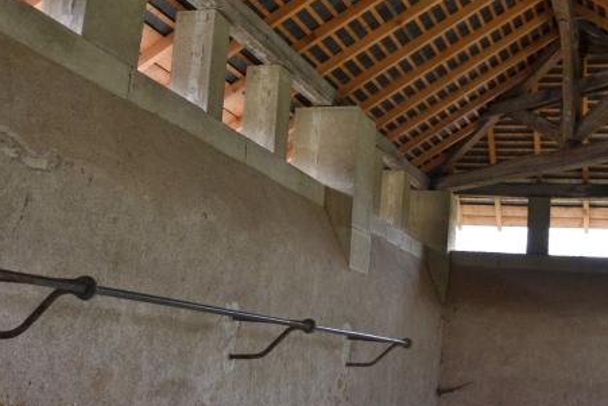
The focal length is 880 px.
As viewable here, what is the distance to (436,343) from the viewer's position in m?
11.6

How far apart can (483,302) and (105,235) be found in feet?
26.2

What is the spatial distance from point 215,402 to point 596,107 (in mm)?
6251

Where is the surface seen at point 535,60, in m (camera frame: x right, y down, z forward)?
(2.84, -1.75, 10.69)

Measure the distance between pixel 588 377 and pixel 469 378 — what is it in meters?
1.50

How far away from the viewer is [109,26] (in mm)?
5177

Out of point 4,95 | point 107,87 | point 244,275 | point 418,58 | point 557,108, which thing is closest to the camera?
point 4,95

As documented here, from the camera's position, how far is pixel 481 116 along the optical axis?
11257 mm

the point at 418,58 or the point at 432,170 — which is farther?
the point at 432,170

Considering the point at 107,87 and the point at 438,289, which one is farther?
the point at 438,289

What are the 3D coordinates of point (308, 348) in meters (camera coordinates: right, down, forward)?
(0.03, 1.20, 7.26)

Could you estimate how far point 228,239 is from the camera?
6.01 metres

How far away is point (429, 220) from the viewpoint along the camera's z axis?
38.9 ft

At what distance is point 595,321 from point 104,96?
330 inches

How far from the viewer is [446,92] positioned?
10.3 metres

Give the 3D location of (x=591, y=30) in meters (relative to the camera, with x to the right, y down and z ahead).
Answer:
(3.34, -2.01, 10.12)

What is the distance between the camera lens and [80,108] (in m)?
4.69

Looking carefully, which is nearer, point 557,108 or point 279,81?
point 279,81

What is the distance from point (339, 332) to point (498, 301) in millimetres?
5504

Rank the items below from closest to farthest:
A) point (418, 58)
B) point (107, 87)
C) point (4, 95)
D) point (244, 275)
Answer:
point (4, 95)
point (107, 87)
point (244, 275)
point (418, 58)

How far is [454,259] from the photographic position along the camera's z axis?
12.1 m

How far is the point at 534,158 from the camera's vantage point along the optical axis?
10.8 meters

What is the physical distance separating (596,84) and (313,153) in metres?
3.67
